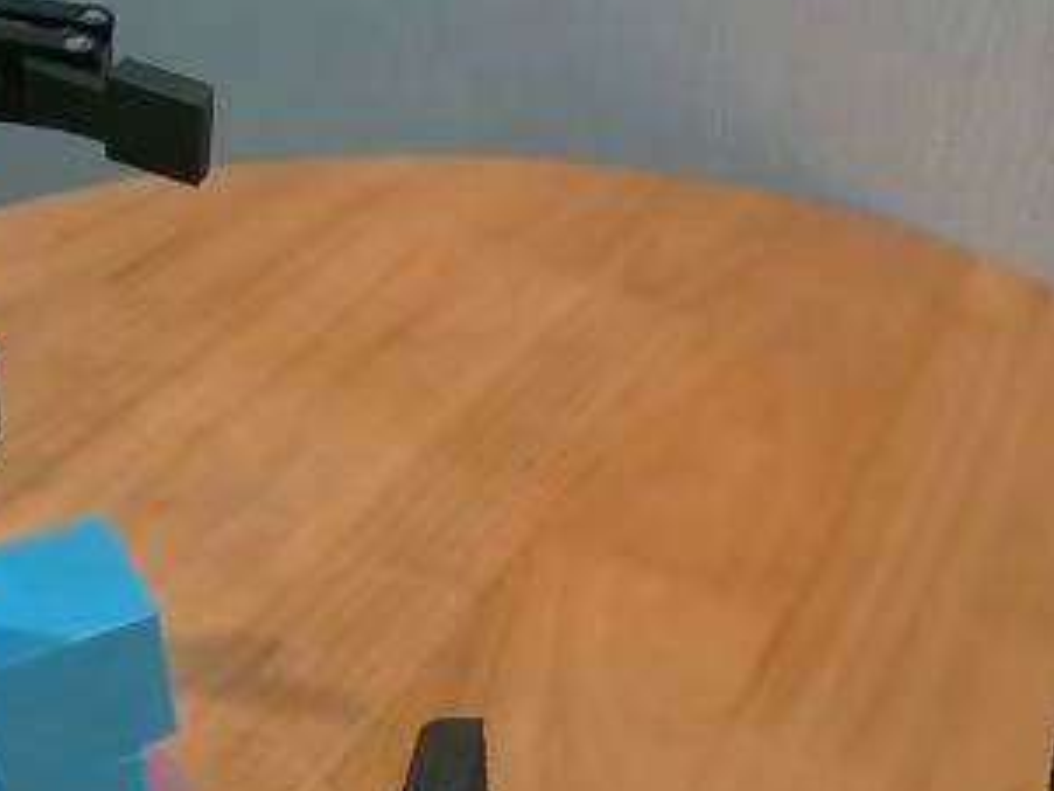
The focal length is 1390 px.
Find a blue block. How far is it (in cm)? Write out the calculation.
Pixel: (54, 617)
Opposite edges: (27, 540), (93, 758)
Span in the image = sqrt((93 - 27)^2 + (758 - 540)^2) = 228 px
True span ≈ 3.9 cm
Depth = focal length * true span / span in the image = 1390 * 3.9 / 228 = 23.8 cm
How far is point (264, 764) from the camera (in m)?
0.319
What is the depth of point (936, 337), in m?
0.509
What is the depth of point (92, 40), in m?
0.251
